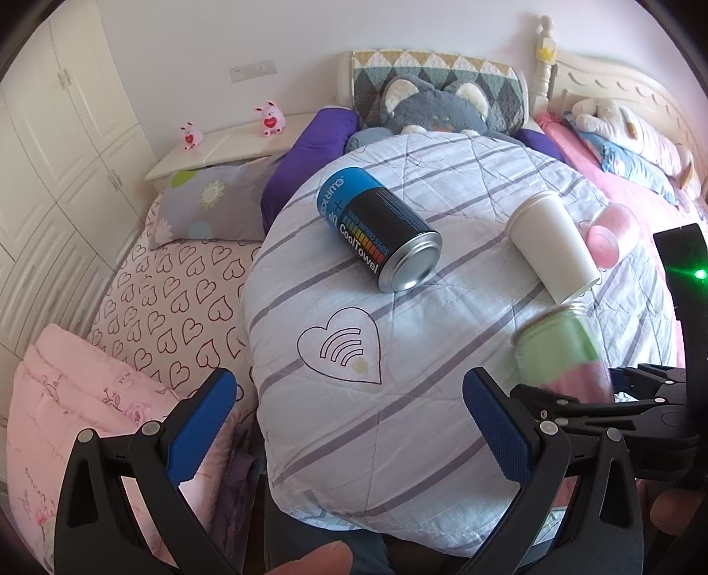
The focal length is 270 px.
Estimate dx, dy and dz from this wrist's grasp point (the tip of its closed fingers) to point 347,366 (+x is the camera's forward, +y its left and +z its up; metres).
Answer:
(0.066, 0.000, -0.020)

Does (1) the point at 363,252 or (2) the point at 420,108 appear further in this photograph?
(2) the point at 420,108

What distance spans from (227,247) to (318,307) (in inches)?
31.91

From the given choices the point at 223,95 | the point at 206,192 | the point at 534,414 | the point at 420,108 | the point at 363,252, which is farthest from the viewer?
the point at 223,95

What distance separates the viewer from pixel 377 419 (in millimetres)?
172

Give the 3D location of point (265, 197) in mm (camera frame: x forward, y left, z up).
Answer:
(606, 197, 225)

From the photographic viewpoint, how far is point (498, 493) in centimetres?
12.7

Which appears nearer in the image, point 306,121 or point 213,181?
point 213,181

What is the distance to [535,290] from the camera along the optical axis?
0.700 ft

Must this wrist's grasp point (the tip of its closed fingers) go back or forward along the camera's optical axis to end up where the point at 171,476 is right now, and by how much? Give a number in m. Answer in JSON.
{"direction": "back", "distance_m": 0.078}

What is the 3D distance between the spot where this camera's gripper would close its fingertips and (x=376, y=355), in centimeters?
7.3

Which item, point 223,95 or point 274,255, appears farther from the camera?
point 223,95

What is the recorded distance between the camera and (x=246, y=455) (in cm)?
51.0

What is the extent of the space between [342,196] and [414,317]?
11.7cm

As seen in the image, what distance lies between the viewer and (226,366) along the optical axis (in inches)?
26.20

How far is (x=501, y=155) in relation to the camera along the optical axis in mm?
346

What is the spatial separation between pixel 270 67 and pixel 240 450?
1.473 m

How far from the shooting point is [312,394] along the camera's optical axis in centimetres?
18.7

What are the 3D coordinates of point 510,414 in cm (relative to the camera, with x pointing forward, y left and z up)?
(7.2, -5.4, -4.1)

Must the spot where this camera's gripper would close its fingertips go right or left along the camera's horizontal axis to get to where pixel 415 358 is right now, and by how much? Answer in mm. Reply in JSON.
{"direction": "right", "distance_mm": 50}

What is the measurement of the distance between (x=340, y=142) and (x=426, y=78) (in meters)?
0.438

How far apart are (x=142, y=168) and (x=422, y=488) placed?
6.743 feet

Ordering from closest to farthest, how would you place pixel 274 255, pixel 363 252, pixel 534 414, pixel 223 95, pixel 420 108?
pixel 534 414 → pixel 363 252 → pixel 274 255 → pixel 420 108 → pixel 223 95

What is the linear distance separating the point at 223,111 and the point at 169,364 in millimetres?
1275

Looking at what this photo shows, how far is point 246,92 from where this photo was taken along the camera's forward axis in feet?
3.377

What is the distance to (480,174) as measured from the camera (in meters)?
0.317

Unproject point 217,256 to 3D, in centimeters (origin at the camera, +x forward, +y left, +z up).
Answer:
(88.9, 46.1, 12.5)
